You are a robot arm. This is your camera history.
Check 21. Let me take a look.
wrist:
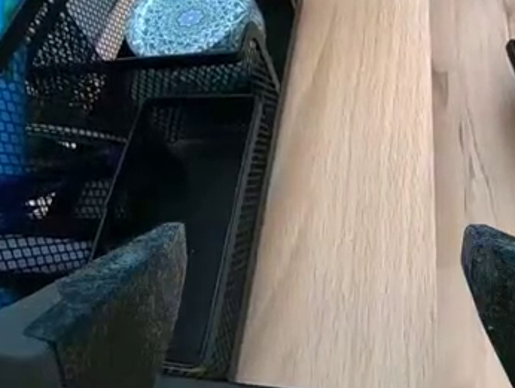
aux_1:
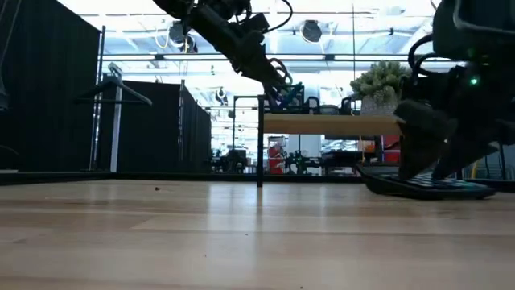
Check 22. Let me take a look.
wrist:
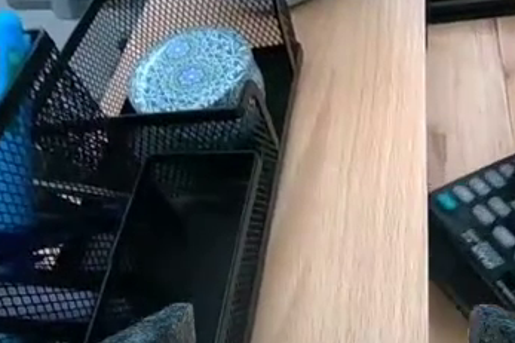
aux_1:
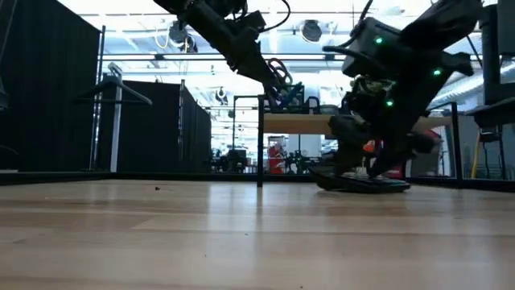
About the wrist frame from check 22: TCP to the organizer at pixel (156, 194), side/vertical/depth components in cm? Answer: Left by 7.2 cm, up by 0.2 cm and forward by 11.4 cm.
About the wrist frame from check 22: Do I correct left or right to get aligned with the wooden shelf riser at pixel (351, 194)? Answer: Right.
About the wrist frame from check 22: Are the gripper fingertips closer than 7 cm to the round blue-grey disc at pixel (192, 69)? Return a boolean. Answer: False
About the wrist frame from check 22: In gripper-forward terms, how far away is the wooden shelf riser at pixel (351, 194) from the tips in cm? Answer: 11.5 cm.
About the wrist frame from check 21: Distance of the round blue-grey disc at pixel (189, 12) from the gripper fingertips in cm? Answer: 14.8 cm.
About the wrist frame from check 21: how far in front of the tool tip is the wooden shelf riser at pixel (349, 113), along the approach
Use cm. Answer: 11.7 cm.
